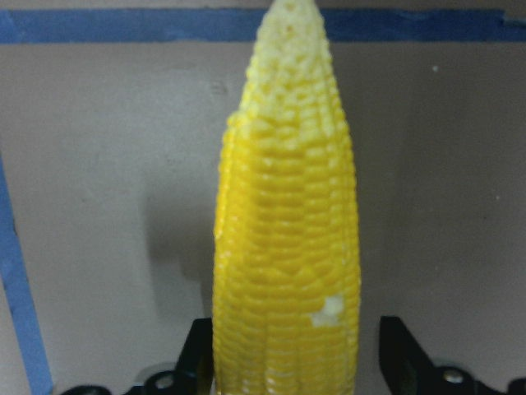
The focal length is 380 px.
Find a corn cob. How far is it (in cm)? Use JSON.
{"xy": [288, 267], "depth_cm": 10.8}
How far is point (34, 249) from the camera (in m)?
0.14
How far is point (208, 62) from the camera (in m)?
0.12
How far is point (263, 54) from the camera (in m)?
0.10
